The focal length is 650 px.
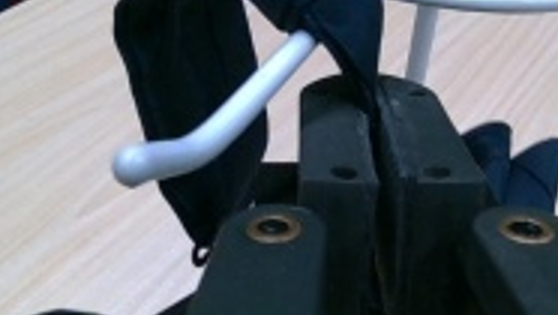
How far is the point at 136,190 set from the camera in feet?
1.09

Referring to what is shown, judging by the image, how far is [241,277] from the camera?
0.07m

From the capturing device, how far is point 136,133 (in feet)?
1.18

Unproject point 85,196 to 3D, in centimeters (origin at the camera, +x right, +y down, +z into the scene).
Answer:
(-9.5, 1.9, 33.0)

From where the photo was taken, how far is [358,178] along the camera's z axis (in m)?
0.08

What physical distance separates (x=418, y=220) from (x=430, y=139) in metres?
0.01

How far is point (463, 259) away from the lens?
80mm

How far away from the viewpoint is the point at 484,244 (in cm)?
7.2

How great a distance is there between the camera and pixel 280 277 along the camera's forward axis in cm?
6.8

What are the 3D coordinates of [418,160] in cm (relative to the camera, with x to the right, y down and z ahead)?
(1.8, 0.0, 8.4)

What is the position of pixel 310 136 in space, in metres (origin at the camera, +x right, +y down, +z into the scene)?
(0.005, -0.003, 0.093)

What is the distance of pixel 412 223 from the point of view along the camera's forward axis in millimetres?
82

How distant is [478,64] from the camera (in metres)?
0.41

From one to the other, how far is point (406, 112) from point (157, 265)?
8.90 inches
